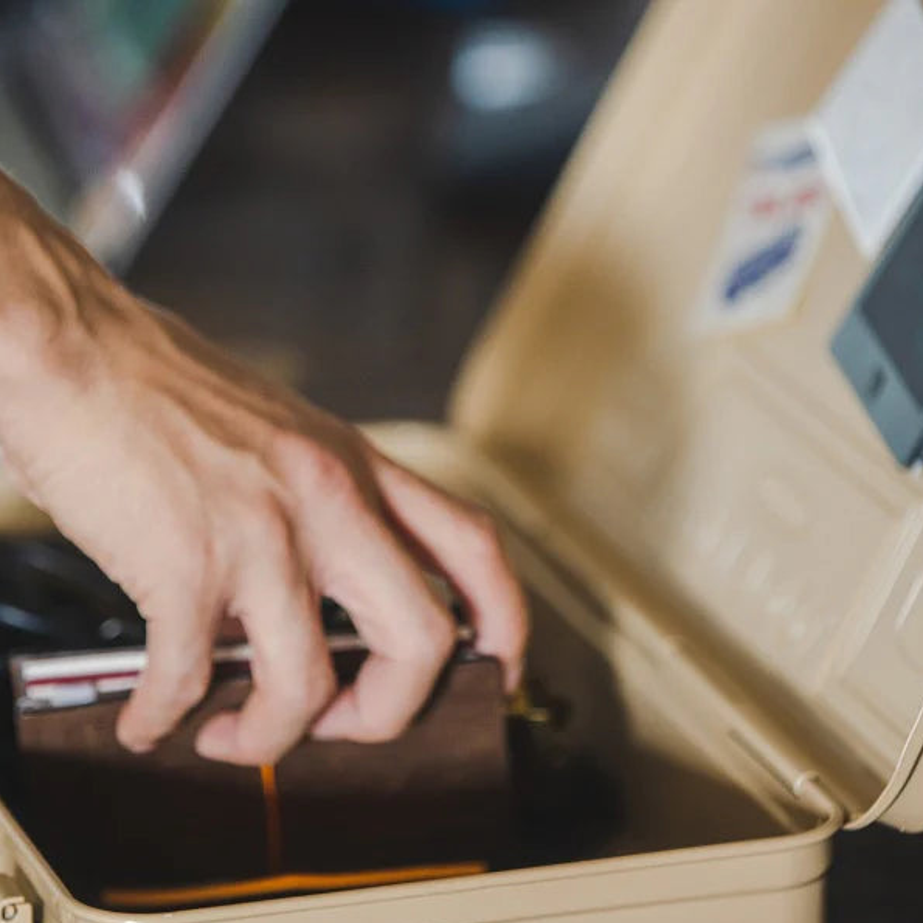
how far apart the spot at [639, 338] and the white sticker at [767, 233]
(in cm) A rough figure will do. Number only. 9
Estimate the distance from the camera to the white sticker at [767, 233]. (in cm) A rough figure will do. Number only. 89
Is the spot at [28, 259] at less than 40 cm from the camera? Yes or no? no
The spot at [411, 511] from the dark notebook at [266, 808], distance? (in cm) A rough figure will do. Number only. 10
